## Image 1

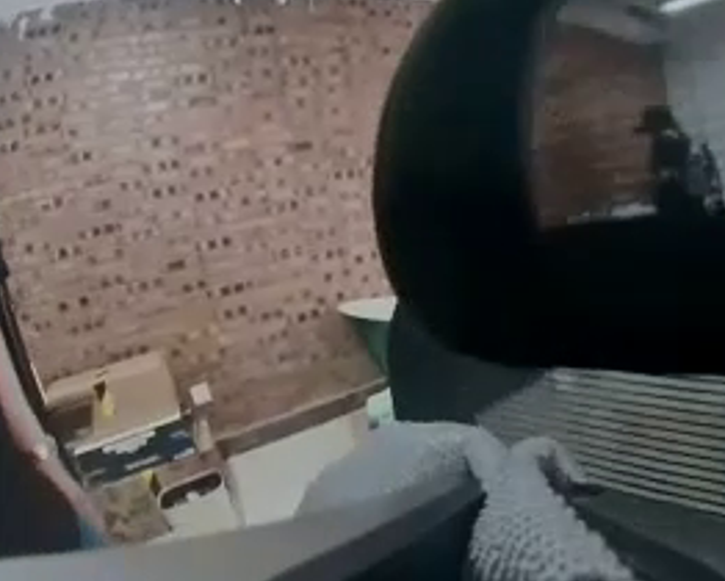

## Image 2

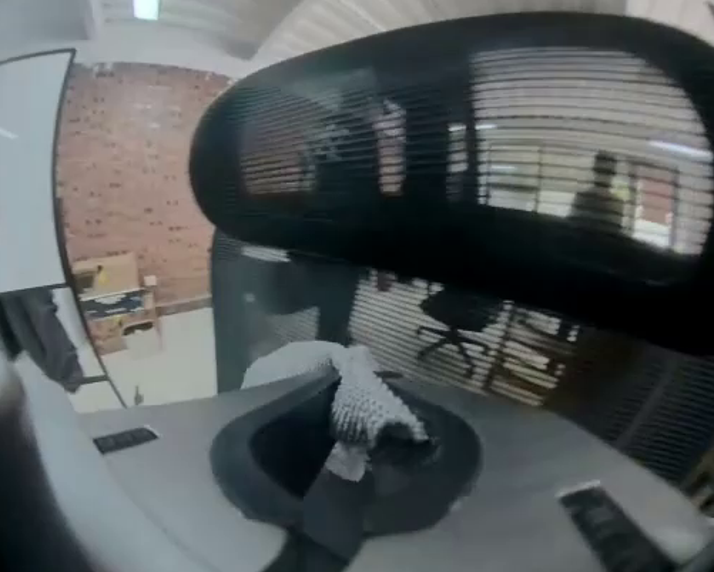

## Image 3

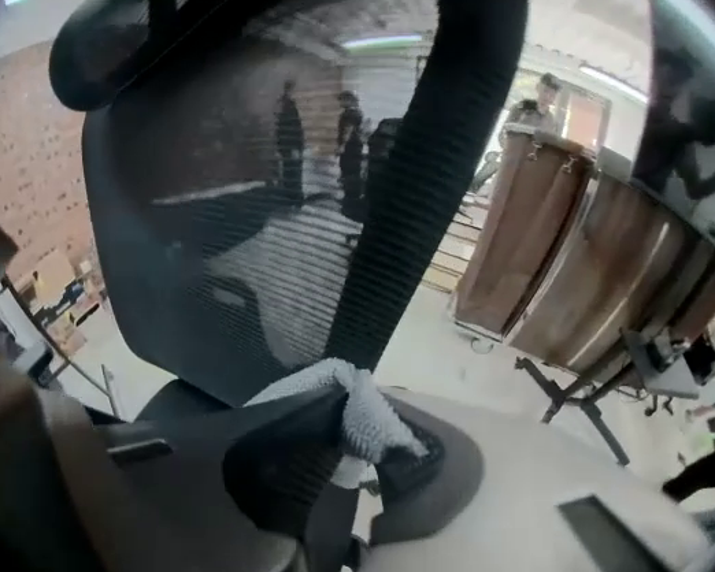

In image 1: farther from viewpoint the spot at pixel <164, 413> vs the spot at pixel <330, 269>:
The spot at pixel <330, 269>.
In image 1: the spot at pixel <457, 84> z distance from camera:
0.10 metres.
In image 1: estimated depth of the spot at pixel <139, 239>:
2.02 metres.
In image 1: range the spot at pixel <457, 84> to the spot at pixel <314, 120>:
2.28 metres.
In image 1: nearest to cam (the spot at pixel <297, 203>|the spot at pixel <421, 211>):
The spot at pixel <421, 211>.
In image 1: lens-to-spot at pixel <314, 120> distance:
2.20 metres.
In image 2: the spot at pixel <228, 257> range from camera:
0.22 metres.
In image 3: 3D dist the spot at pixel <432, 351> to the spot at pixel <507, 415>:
0.46 metres.
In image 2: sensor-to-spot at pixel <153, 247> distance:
1.49 metres.
